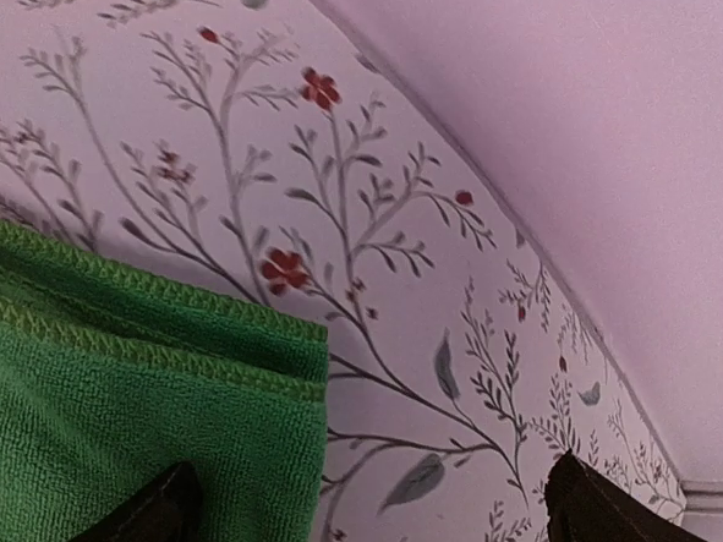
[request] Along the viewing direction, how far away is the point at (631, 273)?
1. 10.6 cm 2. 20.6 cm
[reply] 2. 20.6 cm
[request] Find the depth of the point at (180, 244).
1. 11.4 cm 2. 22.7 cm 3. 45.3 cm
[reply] 1. 11.4 cm
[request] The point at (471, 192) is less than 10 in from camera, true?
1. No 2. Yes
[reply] 2. Yes
